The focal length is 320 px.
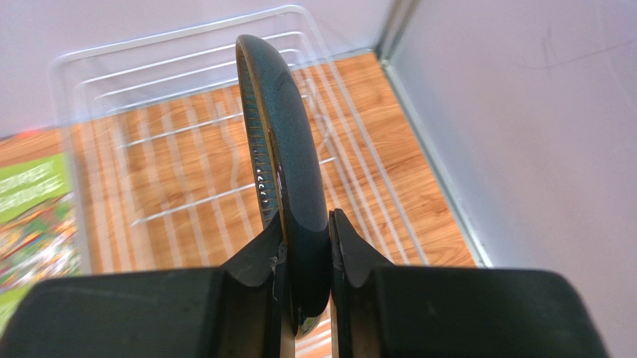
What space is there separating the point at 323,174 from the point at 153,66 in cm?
26.8

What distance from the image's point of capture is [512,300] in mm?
32

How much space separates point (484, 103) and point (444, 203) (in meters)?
0.147

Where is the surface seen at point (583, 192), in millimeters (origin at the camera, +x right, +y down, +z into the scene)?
(272, 15, 320)

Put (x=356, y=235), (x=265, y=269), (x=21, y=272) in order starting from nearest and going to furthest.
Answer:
(x=265, y=269) < (x=356, y=235) < (x=21, y=272)

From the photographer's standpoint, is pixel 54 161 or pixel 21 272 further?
pixel 54 161

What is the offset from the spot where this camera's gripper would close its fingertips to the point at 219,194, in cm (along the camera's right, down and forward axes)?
(-12.8, 0.6, 28.3)

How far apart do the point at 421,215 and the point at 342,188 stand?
119 millimetres

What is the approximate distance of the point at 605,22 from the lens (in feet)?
0.863

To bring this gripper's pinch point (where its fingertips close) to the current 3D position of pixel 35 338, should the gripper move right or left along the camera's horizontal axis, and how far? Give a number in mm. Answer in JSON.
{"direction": "left", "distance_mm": 26}

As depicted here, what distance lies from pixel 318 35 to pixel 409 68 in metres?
0.162

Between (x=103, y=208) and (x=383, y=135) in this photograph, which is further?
(x=383, y=135)

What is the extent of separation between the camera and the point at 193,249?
0.407m

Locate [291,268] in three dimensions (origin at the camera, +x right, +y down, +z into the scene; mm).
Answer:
(-7, 27, 96)

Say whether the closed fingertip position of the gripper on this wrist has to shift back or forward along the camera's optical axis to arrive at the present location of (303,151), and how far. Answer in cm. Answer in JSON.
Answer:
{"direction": "back", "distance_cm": 5.1}

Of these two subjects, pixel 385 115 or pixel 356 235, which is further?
pixel 385 115

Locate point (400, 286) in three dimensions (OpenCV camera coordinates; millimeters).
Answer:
(9, 11, 33)

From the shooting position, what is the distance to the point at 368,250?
9.2 cm

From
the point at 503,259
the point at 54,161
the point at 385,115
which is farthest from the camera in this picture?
the point at 385,115

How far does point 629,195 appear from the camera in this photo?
11.18 inches

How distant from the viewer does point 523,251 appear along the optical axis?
0.408m

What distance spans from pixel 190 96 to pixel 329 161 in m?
0.226

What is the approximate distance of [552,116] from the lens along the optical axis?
32.6 cm

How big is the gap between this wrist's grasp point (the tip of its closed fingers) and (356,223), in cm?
30.0

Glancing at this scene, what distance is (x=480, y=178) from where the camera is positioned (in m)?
0.448

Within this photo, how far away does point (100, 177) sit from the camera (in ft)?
1.384

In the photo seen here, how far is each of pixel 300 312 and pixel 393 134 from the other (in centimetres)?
42.3
